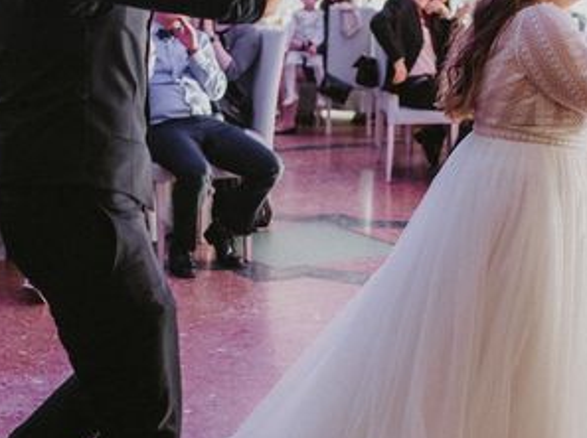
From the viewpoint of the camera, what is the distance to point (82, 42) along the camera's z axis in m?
1.90

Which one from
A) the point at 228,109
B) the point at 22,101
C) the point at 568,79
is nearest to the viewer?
the point at 22,101

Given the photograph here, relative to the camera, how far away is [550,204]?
104 inches

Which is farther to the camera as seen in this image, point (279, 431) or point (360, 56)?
point (360, 56)

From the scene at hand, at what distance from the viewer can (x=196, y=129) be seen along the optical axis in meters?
5.28

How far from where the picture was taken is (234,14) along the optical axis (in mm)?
1792

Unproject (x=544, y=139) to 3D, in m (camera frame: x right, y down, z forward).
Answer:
(0.55, -0.18, 2.69)

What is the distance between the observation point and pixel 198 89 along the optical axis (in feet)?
17.7

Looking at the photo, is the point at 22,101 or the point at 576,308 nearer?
the point at 22,101

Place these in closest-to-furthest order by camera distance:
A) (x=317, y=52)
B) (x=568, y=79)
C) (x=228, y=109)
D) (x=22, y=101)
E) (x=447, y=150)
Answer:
(x=22, y=101) < (x=568, y=79) < (x=228, y=109) < (x=447, y=150) < (x=317, y=52)

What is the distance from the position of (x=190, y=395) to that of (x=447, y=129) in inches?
173

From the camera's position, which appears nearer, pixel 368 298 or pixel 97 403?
pixel 97 403

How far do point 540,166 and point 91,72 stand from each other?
113 cm

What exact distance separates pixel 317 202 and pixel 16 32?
4.80 m

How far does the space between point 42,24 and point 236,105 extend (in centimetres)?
366

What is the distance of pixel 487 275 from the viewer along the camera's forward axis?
263cm

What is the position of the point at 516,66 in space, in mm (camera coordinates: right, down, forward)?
(482, -331, 2650)

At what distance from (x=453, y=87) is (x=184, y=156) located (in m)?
2.44

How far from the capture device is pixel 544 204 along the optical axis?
8.68ft

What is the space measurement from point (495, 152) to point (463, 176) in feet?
0.29

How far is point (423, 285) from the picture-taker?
8.81 feet

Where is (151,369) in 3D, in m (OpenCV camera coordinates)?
(-0.23, 0.24, 2.00)

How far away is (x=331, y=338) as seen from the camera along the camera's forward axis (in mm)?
2819
